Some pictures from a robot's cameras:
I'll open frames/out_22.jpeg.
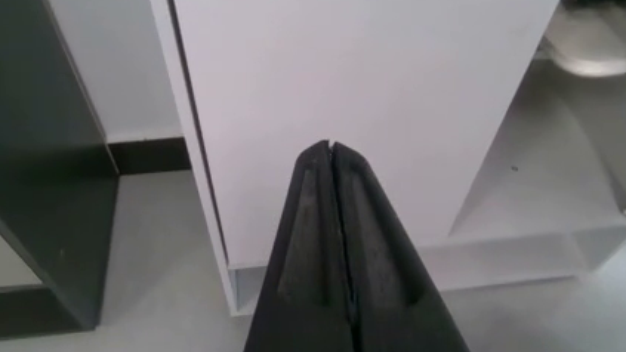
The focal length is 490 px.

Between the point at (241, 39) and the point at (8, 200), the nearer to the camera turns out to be the point at (241, 39).
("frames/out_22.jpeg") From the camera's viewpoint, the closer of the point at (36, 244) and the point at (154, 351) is the point at (36, 244).
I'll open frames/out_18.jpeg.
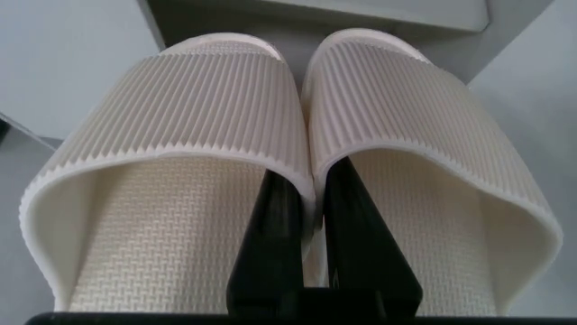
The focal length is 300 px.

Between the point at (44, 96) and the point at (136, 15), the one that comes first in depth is the point at (136, 15).
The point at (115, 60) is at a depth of 10 inches.
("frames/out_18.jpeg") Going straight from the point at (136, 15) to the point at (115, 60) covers 2 inches.
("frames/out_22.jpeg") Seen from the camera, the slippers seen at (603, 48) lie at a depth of 17 inches.
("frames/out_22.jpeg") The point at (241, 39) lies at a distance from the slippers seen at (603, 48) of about 13 inches.
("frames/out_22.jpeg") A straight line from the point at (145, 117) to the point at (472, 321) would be 24 inches long.
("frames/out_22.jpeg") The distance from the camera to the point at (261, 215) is 20 inches.
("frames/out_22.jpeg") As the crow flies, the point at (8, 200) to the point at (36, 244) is 3 inches.
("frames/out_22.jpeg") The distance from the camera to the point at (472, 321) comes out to 29 inches.
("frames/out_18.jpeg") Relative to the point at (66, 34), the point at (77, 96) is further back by 3 inches.
